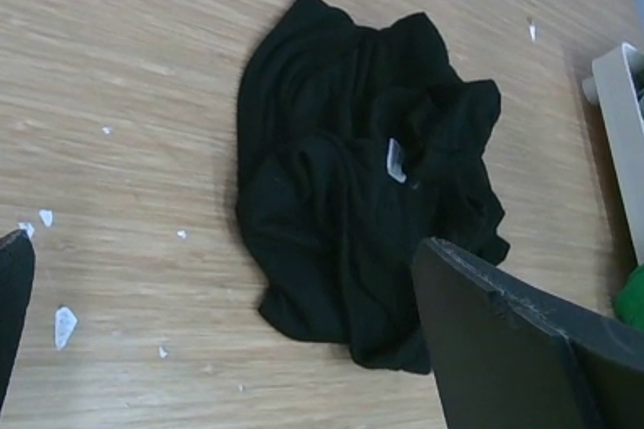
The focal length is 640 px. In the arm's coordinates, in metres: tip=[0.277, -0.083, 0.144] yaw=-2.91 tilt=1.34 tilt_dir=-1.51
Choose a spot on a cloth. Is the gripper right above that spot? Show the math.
Cloth: pixel (332, 86)
Where the gripper would land: (31, 325)
Error right in the picture: about 0.159 m
Error up in the picture: about 0.156 m
Picture right, in the arm's axes = (cos(yaw), sin(yaw)) = (cos(-2.91), sin(-2.91)) = (-0.973, -0.230)
Picture up, in the arm's axes = (-sin(yaw), cos(yaw)) = (0.230, -0.973)
Move = error right * picture right + error up * picture up = 0.159 * (-0.973, -0.230) + 0.156 * (0.230, -0.973) = (-0.119, -0.188) m
New position = tip + move = (0.277, -0.083) + (-0.119, -0.188) = (0.158, -0.271) m
Distance to move = sqrt((-0.119)^2 + (-0.188)^2) = 0.222 m
Lined up (within 0.02 m)? 0.222 >= 0.02, so no
